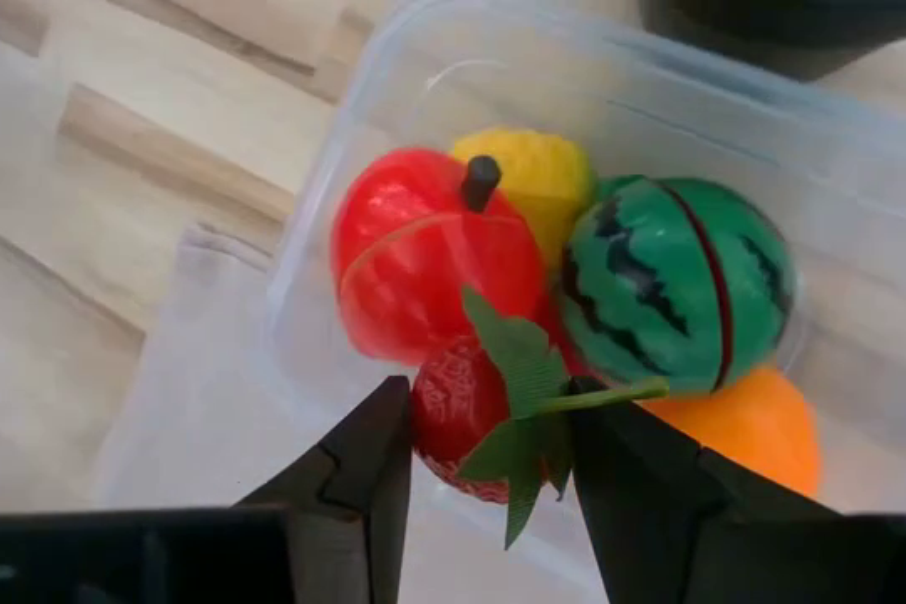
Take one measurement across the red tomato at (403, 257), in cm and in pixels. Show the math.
Physical size ≈ 5.0 cm
Edges: (335, 287), (514, 210)
Apparent size = √((514 − 335)² + (287 − 210)²) = 195 px
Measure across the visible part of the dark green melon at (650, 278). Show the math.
Physical size ≈ 5.6 cm
Edges: (564, 262), (790, 305)
Apparent size = √((790 − 564)² + (305 − 262)²) = 230 px
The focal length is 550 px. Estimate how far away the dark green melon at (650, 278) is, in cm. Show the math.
Distance from the camera = focal length × physical size / apparent size = 550 × 5.6 / 230 = 13.4 cm
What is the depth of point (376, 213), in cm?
13.0
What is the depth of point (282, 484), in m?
0.064
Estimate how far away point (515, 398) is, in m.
0.094
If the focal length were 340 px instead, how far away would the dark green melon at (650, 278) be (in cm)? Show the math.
Distance from the camera = focal length × physical size / apparent size = 340 × 5.6 / 230 = 8.3 cm
